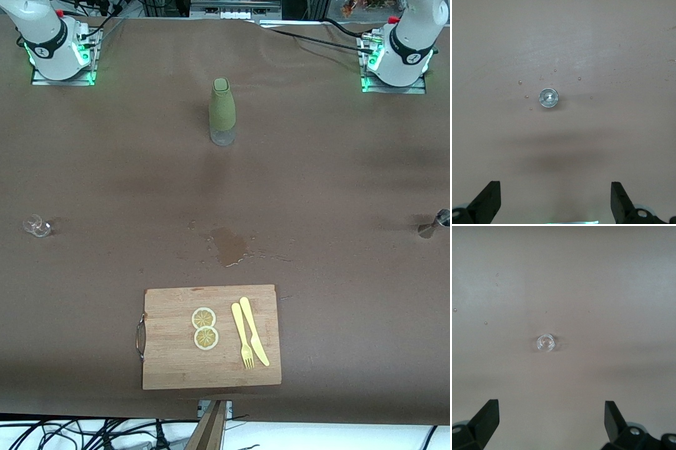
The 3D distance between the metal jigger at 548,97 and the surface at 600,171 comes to 0.30 m.
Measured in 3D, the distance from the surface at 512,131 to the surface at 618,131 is 0.34 m.
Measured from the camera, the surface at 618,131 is 0.60 m away.
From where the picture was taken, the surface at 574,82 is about 0.58 m away.
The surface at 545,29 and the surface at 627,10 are 0.25 m apart.
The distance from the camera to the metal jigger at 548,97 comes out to 0.58 m.
